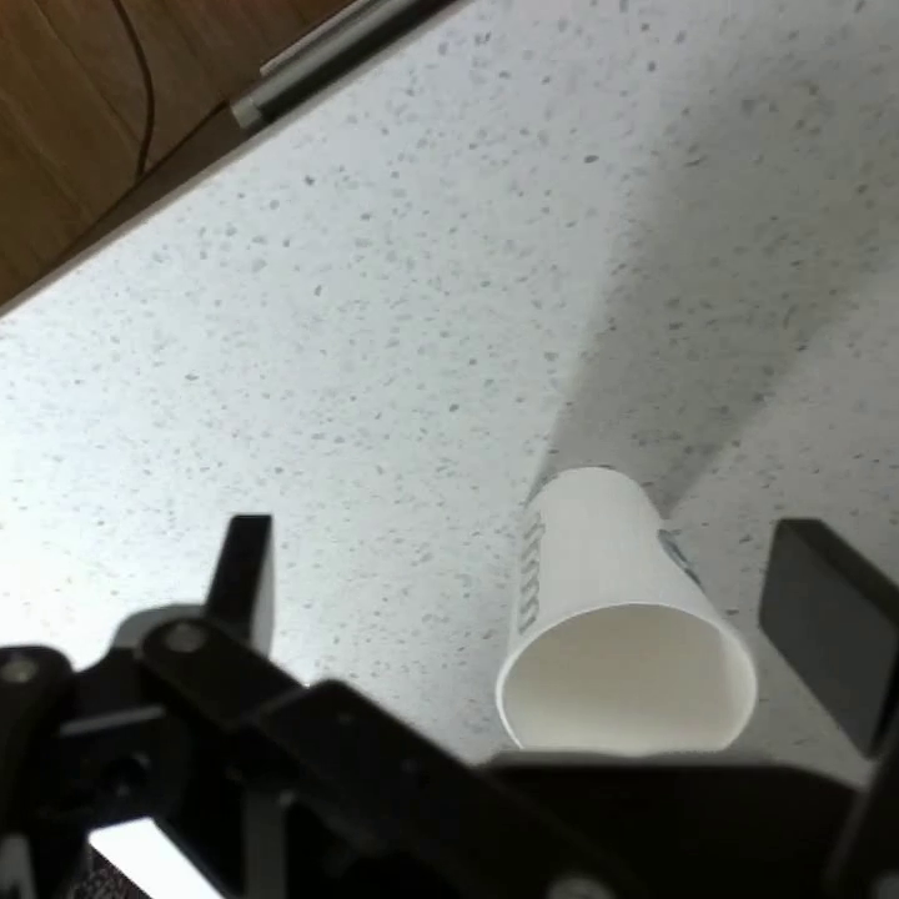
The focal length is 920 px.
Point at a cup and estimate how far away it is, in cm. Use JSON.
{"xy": [624, 682], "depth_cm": 31.2}
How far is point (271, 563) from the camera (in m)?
0.152
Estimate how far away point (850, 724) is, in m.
0.133
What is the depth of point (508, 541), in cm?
37.2
